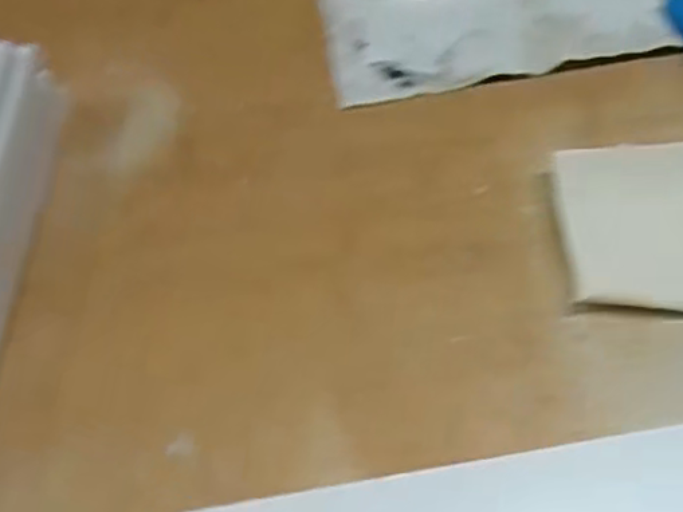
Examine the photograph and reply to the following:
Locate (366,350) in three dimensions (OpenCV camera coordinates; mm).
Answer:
(15, 55, 482)

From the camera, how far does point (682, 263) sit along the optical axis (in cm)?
45.3

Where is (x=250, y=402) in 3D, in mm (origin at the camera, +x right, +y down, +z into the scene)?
(-52, 85, 479)

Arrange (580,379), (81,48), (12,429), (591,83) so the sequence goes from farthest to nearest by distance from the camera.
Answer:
(81,48), (591,83), (12,429), (580,379)

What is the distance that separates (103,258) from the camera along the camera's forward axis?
1.769 ft

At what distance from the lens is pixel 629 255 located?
46.0 cm

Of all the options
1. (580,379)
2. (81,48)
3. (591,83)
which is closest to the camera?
(580,379)

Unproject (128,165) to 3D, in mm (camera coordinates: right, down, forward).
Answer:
(-139, -59, 567)

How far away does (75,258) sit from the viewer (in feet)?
1.78

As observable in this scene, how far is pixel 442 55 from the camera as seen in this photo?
57.8 cm

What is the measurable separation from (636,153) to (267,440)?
270 millimetres

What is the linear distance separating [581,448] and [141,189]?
1.055ft

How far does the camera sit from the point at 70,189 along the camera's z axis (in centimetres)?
56.2

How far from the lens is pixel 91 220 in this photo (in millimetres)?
551

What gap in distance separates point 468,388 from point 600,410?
0.235 ft

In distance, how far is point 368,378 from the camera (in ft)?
1.55

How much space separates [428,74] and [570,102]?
0.322ft

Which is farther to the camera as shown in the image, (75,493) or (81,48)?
(81,48)

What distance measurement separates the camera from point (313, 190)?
54.2 centimetres

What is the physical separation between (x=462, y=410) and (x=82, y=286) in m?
0.25

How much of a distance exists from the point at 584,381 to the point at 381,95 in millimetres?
243

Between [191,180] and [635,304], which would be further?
[191,180]

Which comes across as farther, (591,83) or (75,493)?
(591,83)
